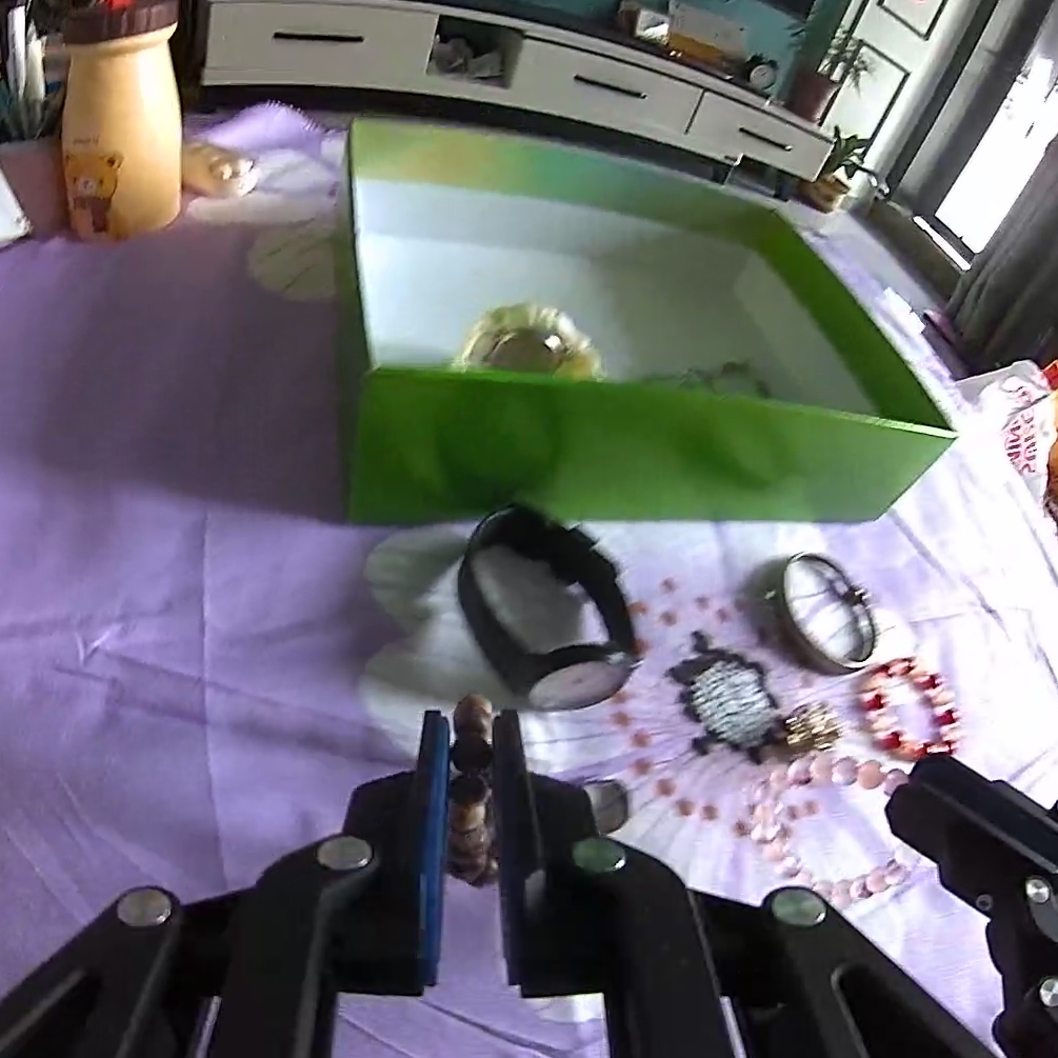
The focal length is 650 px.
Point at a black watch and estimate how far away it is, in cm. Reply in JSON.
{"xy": [569, 678], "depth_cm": 19.0}
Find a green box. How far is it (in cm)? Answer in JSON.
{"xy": [679, 274], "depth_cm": 38.3}
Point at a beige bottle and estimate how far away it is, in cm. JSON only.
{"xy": [124, 98], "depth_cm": 23.1}
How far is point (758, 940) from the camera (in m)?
0.066
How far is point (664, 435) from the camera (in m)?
0.210
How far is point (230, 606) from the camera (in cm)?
19.9
